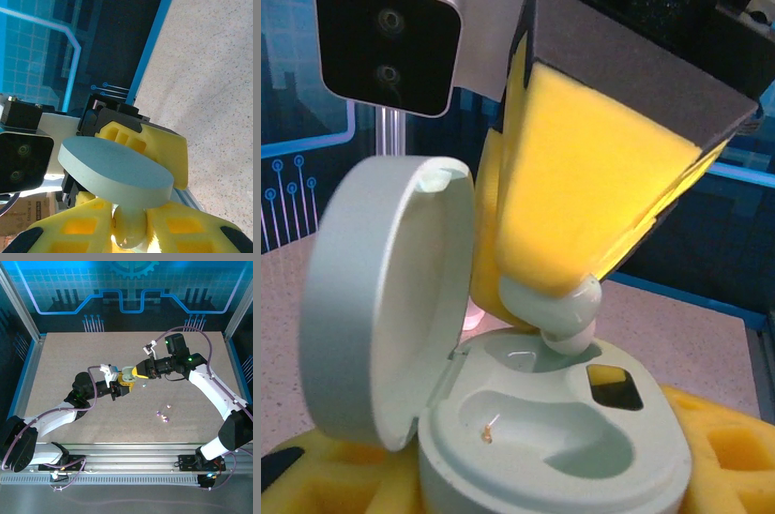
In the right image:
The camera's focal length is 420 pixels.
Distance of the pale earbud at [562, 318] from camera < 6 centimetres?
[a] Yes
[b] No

[b]

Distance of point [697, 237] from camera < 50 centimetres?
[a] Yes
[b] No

[b]

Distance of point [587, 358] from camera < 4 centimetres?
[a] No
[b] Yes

[a]

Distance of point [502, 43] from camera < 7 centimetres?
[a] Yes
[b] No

[b]

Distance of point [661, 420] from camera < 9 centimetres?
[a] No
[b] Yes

[b]

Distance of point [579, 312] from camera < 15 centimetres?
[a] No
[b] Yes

[b]

